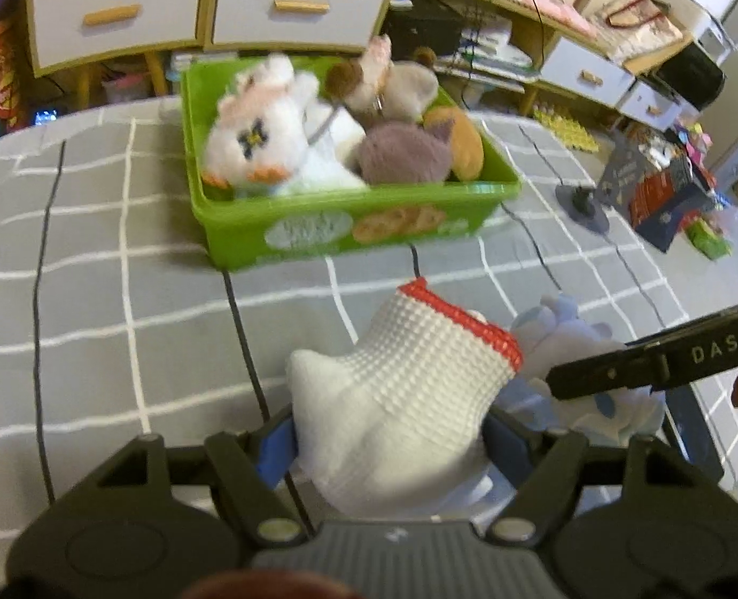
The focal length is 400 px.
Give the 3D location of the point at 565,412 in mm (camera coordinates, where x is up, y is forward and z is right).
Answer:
(-57, 179, 99)

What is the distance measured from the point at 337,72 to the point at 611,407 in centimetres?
29.2

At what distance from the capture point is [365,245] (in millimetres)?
297

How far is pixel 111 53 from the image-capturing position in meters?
0.578

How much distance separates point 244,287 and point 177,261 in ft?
0.174

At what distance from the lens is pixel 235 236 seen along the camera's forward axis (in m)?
0.231

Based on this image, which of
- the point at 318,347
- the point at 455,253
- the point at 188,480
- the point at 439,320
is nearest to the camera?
the point at 188,480

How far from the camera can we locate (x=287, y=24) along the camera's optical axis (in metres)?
0.699

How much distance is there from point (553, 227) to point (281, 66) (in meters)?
0.319

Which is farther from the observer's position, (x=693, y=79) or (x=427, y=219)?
(x=693, y=79)

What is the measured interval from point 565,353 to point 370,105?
23.0cm

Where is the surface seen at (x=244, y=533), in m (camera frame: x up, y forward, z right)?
(-0.040, 0.058, -0.022)

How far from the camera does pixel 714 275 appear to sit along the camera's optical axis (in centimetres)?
121.4

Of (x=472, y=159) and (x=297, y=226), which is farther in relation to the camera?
(x=472, y=159)

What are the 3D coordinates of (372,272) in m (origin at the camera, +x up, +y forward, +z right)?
(0.020, 0.290, 0.003)

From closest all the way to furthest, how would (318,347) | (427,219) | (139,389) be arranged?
(139,389) → (318,347) → (427,219)

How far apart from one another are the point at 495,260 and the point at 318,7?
27.93 inches

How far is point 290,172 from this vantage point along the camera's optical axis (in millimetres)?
205

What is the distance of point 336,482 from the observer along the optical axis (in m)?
0.116

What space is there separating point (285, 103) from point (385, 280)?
14.3 centimetres

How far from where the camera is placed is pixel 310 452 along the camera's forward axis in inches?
4.74

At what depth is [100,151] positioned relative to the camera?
11.03 inches

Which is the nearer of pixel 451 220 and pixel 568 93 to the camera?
pixel 451 220
